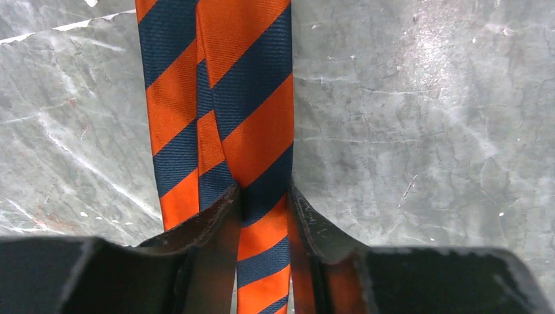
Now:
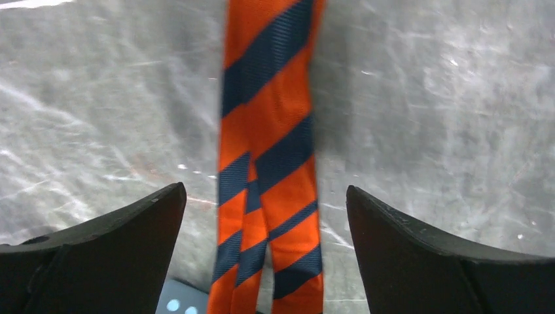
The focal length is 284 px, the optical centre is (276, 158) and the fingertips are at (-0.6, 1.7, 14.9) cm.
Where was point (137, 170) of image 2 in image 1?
[42, 220]
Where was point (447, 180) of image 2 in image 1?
[338, 206]
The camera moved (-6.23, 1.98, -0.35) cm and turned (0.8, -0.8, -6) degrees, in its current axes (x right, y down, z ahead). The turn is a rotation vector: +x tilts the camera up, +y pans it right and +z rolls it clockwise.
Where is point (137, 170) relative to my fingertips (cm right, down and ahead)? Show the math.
Match in image 1: (42, 220)
Lens distortion: small
Corrected for the turn = (42, 220) rotated by (-0.8, 0.8, 6) degrees = (43, 199)
Parallax in x = 43 - 137 = -94 px
Pixels from centre = 43 - 276 = -233 px
Depth = (focal length · move right - pixels from centre · move ahead) / parallax = (284 · (-6.23) - (-233) · (-0.35)) / (-94) = (-1769.32 - 81.55) / (-94) = -1850.87 / (-94) = 19.7 cm
Right of the camera = (x - centre x) · depth / focal length = (137 - 276) · 19.7 / 284 = -9.6 cm
Down from the camera = (y - centre y) · depth / focal length = (170 - 158) · 19.7 / 284 = 0.8 cm
From the fingertips = (right, down, depth) - fingertips = (-9.6, 0.8, 19.7) - (-0.6, 1.7, 14.9) = (-9.0, -0.9, 4.8) cm
Between the fingers? no
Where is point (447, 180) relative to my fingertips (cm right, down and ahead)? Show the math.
Match in image 1: (338, 206)
Lens distortion: small
Corrected for the turn = (338, 206) rotated by (-0.8, 0.8, 6) degrees = (337, 217)
Parallax in x = 337 - 447 = -110 px
Pixels from centre = 337 - 276 = 61 px
Depth = (focal length · move right - pixels from centre · move ahead) / parallax = (284 · (-6.23) - 61 · (-0.35)) / (-110) = (-1769.32 - (-21.35)) / (-110) = -1747.97 / (-110) = 15.9 cm
Right of the camera = (x - centre x) · depth / focal length = (447 - 276) · 15.9 / 284 = 9.6 cm
Down from the camera = (y - centre y) · depth / focal length = (180 - 158) · 15.9 / 284 = 1.2 cm
From the fingertips = (right, down, depth) - fingertips = (9.6, 1.2, 15.9) - (-0.6, 1.7, 14.9) = (10.2, -0.5, 1.0) cm
Between the fingers? no
